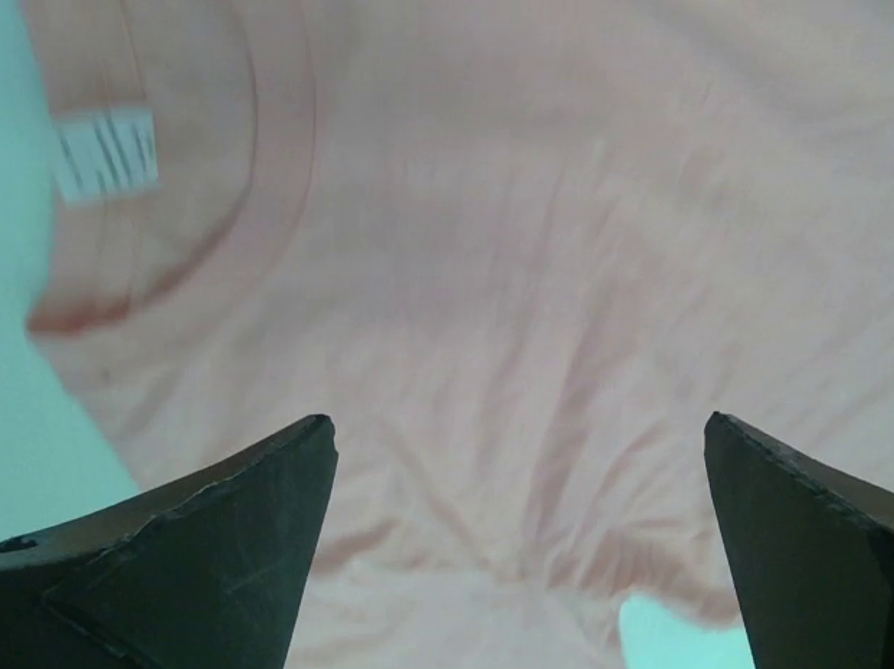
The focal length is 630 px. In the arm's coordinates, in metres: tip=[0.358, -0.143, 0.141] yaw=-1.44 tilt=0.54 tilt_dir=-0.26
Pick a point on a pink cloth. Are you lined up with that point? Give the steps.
Pink cloth: pixel (536, 226)
Going straight down, the gripper lands at: (455, 289)
Gap right in the picture ≈ 0.035 m
Gap up in the picture ≈ 0.025 m
Picture right, in the arm's axes = (cos(yaw), sin(yaw)) = (cos(-1.44), sin(-1.44)) = (0.130, -0.991)
Picture up, in the arm's axes = (-sin(yaw), cos(yaw)) = (0.991, 0.130)
Move = gap right × picture right + gap up × picture up = 0.035 × (0.130, -0.991) + 0.025 × (0.991, 0.130) = (0.029, -0.031) m
Target = tip + move = (0.358, -0.143) + (0.029, -0.031) = (0.387, -0.174) m
Length of the move = √(0.029² + (-0.031)²) = 0.042 m
Lined up (within 0.02 m)? 0.042 ≥ 0.02, so no
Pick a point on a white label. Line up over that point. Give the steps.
White label: pixel (107, 137)
Going straight down, the gripper lands at: (455, 289)
Gap right in the picture ≈ -0.120 m
Gap up in the picture ≈ 0.062 m
Picture right, in the arm's axes = (cos(yaw), sin(yaw)) = (cos(-1.44), sin(-1.44)) = (0.130, -0.991)
Picture up, in the arm's axes = (-sin(yaw), cos(yaw)) = (0.991, 0.130)
Move = gap right × picture right + gap up × picture up = -0.120 × (0.130, -0.991) + 0.062 × (0.991, 0.130) = (0.046, 0.127) m
Target = tip + move = (0.358, -0.143) + (0.046, 0.127) = (0.404, -0.016) m
Length of the move = √(0.046² + 0.127²) = 0.135 m
Already lined up (within 0.02 m)? 0.135 ≥ 0.02, so no
